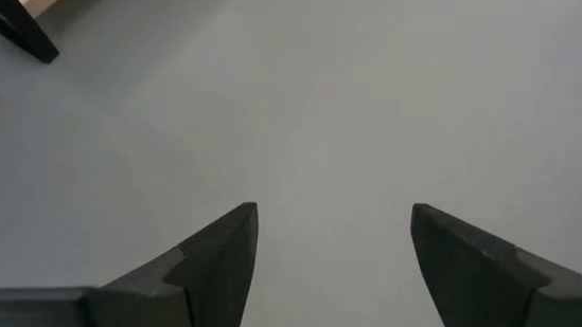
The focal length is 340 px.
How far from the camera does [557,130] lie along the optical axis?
0.969 feet

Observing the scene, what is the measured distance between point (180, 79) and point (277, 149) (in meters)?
0.081

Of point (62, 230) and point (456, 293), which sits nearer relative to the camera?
point (456, 293)

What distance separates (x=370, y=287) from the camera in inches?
8.80

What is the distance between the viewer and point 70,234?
19.7 centimetres

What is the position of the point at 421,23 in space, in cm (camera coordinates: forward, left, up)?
(29.7, -11.6, 12.4)

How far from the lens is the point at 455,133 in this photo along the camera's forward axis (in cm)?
27.2

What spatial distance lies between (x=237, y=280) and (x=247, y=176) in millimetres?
144

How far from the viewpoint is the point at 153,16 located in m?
0.245

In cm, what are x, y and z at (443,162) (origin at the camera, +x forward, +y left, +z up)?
(26.2, -11.9, 0.1)

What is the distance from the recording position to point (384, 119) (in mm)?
262

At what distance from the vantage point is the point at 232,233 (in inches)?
3.25

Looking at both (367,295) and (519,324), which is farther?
(367,295)

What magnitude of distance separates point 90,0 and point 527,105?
360 millimetres

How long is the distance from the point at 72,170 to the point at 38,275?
0.059 meters

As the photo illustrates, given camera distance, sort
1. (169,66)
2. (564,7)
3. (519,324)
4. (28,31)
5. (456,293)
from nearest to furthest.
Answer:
(519,324), (456,293), (28,31), (169,66), (564,7)

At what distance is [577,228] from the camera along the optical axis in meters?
0.271

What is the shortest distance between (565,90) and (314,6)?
251 mm

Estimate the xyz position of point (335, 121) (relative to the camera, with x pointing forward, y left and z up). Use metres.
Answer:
(0.252, -0.033, 0.031)

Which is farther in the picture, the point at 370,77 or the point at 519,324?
the point at 370,77

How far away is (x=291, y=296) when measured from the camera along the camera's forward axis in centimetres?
21.2

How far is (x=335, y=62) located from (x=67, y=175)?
0.645 ft

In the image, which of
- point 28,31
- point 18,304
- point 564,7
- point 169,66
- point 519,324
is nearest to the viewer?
point 18,304
